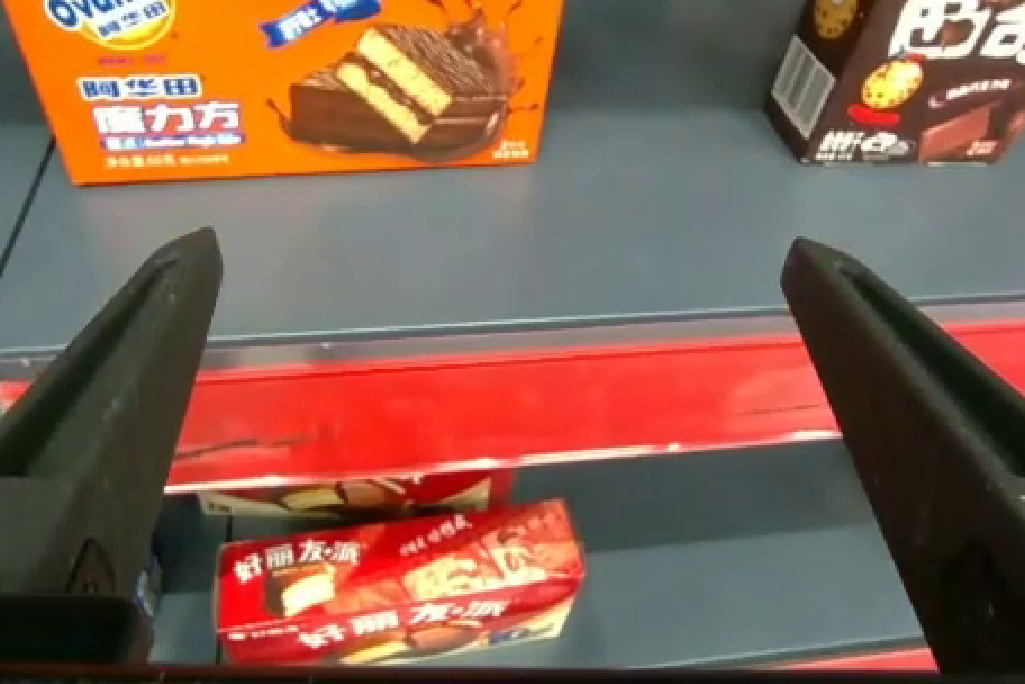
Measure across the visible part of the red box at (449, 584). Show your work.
Physical size ≈ 25.2 cm
Endpoints: (215, 616), (583, 567)
Size in the image = sqrt((583 - 215)^2 + (616 - 567)^2) = 371 px
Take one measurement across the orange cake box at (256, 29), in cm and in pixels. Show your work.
Physical size ≈ 17.4 cm
Endpoints: (14, 29), (558, 29)
Size in the image = 558 - 14 = 544 px
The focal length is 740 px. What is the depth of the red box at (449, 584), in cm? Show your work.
Distance = focal length * physical size / size in the image = 740 * 25.2 / 371 = 50.3 cm
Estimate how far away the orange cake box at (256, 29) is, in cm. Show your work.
Distance = focal length * physical size / size in the image = 740 * 17.4 / 544 = 23.7 cm
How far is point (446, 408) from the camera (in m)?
0.238
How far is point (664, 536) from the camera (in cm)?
64.6
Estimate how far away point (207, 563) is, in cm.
60.4
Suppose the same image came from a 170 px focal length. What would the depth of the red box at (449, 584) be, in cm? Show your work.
Distance = focal length * physical size / size in the image = 170 * 25.2 / 371 = 11.5 cm
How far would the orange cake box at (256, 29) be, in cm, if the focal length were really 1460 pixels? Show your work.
Distance = focal length * physical size / size in the image = 1460 * 17.4 / 544 = 46.7 cm
